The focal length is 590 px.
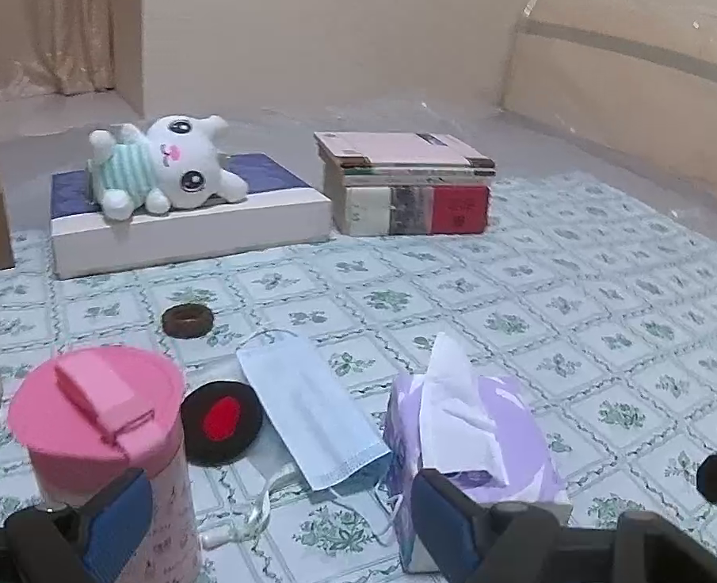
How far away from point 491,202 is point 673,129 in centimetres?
83.5

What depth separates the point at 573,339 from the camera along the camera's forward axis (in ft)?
2.05

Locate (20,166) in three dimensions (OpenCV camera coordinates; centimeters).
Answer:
(-64.7, -25.5, 99.8)

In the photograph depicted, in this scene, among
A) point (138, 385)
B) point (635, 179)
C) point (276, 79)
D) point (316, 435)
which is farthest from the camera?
point (276, 79)

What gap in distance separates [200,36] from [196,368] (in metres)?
1.21

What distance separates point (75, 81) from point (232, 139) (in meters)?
1.08

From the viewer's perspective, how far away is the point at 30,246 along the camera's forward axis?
0.71 metres

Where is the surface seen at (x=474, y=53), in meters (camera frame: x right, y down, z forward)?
(0.403, -0.798, 1.855)

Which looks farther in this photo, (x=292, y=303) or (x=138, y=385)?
(x=292, y=303)

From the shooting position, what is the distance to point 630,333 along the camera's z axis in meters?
0.65

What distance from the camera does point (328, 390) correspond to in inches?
18.26

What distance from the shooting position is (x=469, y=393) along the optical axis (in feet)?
1.27

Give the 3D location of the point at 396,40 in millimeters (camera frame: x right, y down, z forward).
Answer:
(132, -769, 1706)

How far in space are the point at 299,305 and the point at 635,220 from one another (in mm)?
754

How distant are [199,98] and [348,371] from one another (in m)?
1.21

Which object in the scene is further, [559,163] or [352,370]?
[559,163]

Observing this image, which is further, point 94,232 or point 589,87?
point 589,87

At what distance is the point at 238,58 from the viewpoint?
1503mm

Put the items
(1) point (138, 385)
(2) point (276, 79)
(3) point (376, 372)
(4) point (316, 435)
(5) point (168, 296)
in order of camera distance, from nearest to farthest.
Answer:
1. (1) point (138, 385)
2. (4) point (316, 435)
3. (3) point (376, 372)
4. (5) point (168, 296)
5. (2) point (276, 79)

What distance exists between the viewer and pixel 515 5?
1.84 meters

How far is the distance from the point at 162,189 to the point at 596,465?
1.811 feet

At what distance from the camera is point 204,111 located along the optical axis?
1.52 metres

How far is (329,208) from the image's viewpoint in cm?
77.6
